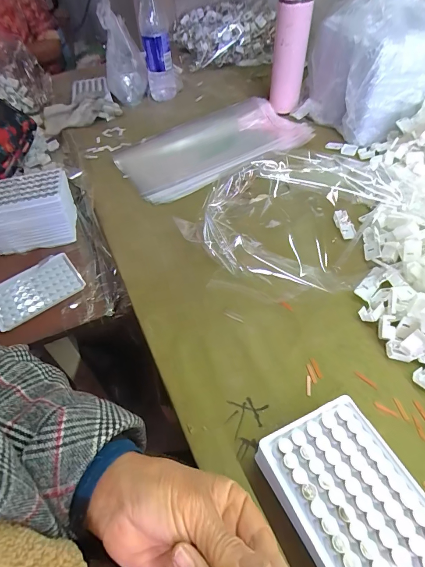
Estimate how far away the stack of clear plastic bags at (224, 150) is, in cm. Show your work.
Edge pixels: (138, 192), (304, 122)
True size ~ 34.5 cm
Size in pixels = sqrt((304 - 138)**2 + (192 - 122)**2) = 180 px
Focal length ~ 330 px
Depth = focal length * true size / size in pixels = 330 * 34.5 / 180 = 63.2 cm
